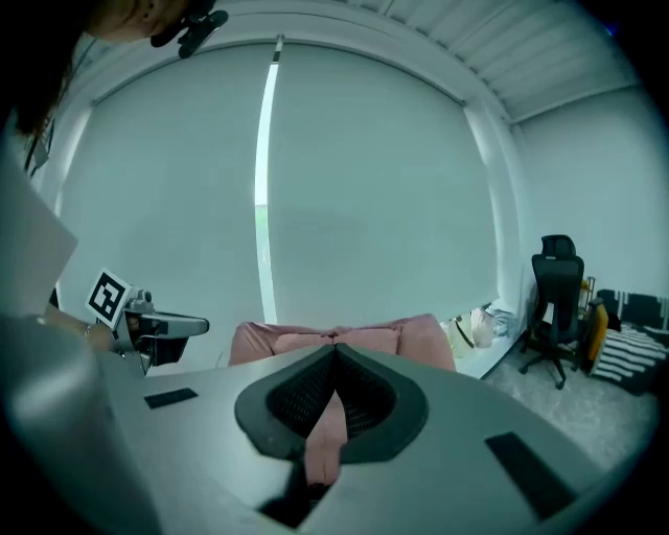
Need depth of pixel (389, 248) from the camera. A rough figure will do.
Its depth is about 695 mm.

Need depth of pixel (260, 210) from the camera. A rough figure will do.
Its depth is about 534 mm.

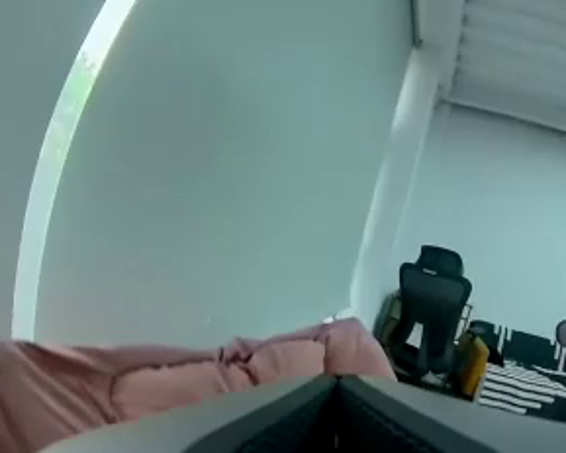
Need depth of pixel (138, 20) from the camera. A rough figure will do.
Its depth is about 311 mm.

Need depth of pixel (486, 110) from the camera. A rough figure will do.
Its depth is about 2351 mm.

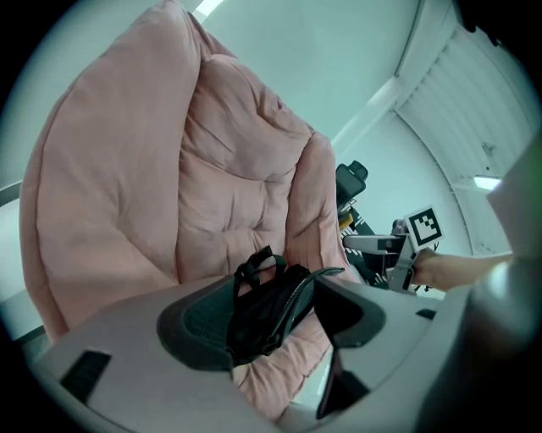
Need depth of pixel (263, 137) from the camera. A rough figure will do.
Its depth is about 238 mm.

Need depth of pixel (377, 182) from the camera. A rough figure will do.
Its depth is about 1955 mm.

